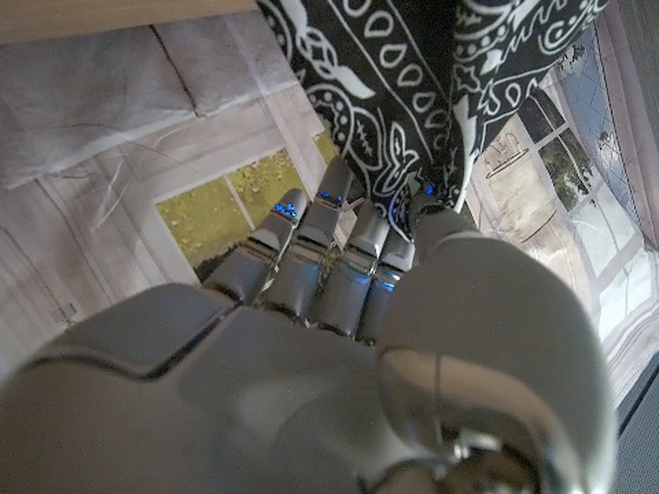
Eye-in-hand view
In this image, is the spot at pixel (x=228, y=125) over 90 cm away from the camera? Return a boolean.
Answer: False
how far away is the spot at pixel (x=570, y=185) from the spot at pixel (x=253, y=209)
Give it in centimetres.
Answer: 52.9 cm
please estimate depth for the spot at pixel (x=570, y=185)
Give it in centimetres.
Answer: 49.6 cm
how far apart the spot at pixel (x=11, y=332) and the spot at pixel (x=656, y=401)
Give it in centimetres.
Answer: 202.4 cm
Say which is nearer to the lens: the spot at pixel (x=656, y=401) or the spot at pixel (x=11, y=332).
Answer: The spot at pixel (x=11, y=332)
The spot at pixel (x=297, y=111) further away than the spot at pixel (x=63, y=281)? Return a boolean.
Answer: True
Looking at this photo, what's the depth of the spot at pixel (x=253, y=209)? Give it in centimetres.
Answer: 37.1 cm
